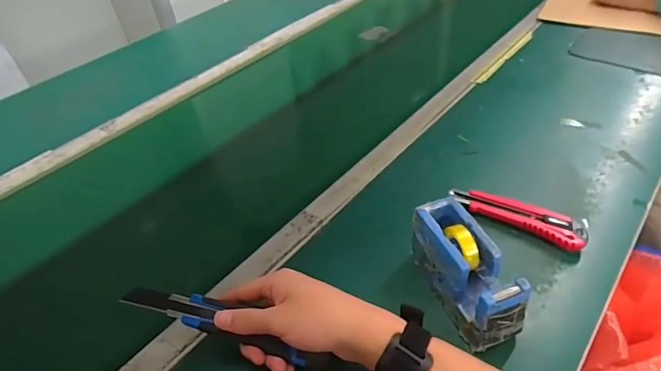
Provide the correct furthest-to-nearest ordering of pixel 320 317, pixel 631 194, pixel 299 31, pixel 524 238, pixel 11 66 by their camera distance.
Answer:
pixel 11 66 → pixel 299 31 → pixel 631 194 → pixel 524 238 → pixel 320 317

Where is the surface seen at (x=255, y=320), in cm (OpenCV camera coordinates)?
(-6.6, 12.0, 38.3)

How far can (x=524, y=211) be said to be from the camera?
1.689ft

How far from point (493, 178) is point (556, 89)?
0.846 ft

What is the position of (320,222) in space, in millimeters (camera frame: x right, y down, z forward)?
(-12, 47, 549)

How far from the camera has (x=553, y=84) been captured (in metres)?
0.74

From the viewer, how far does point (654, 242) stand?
101.0 cm

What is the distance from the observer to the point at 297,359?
0.39 m

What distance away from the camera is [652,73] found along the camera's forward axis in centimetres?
72.4

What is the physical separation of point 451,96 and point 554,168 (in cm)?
21.3

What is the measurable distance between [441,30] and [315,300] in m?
1.43

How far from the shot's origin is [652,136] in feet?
2.00

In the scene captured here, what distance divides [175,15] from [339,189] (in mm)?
2158

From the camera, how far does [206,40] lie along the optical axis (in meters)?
2.01

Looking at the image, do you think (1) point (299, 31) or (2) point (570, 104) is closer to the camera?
(2) point (570, 104)

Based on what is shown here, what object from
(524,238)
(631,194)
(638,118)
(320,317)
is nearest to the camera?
(320,317)

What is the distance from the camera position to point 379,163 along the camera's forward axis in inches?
24.34

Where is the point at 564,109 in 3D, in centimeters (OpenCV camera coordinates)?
(36.9, -11.9, 68.2)

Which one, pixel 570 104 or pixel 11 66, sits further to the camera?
pixel 11 66

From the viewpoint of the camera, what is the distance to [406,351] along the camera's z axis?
33.4 cm

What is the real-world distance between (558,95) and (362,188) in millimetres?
388

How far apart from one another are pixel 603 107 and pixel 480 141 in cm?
21.4

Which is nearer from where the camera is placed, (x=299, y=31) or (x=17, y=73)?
(x=299, y=31)
